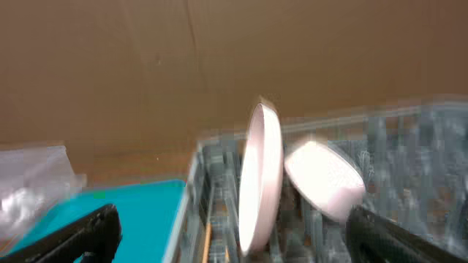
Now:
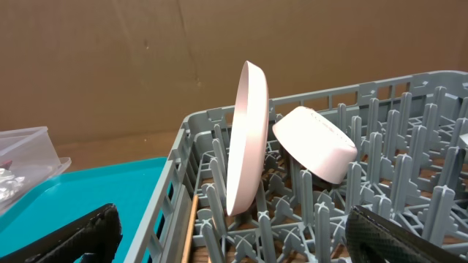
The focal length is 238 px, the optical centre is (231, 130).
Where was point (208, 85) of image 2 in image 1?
[219, 108]
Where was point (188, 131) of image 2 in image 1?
[202, 161]
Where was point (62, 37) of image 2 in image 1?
[83, 61]
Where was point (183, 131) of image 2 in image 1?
[197, 162]
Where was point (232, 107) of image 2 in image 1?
[244, 135]
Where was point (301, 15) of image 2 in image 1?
[312, 45]
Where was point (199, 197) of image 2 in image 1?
[211, 225]
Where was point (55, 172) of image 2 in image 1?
[73, 190]
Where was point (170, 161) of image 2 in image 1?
[187, 197]
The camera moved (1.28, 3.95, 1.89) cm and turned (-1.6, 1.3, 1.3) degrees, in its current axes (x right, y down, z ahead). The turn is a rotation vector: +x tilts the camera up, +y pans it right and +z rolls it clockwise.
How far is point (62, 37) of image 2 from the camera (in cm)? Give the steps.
Match in image 1: (83, 61)
Lens distortion: small
Corrected for the turn = (83, 61) rotated by (1.6, -1.3, -1.3) degrees = (72, 56)
Parallax in y = 56 - 37 = 19 px
Pixels from centre = 56 - 130 = -74 px
Depth = (focal length * move down - pixels from centre * move ahead) / parallax = (238 * 3.95 - (-74) * 1.89) / 19 = (940.1 - (-139.86)) / 19 = 1079.96 / 19 = 56.8 cm
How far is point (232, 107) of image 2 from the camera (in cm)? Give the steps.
Match in image 1: (244, 135)
Lens distortion: small
Corrected for the turn = (244, 135) rotated by (1.6, -1.3, -1.3) degrees = (239, 128)
Parallax in y = 128 - 107 = 21 px
Pixels from centre = 128 - 130 = -2 px
Depth = (focal length * move down - pixels from centre * move ahead) / parallax = (238 * 3.95 - (-2) * 1.89) / 21 = (940.1 - (-3.78)) / 21 = 943.88 / 21 = 44.9 cm
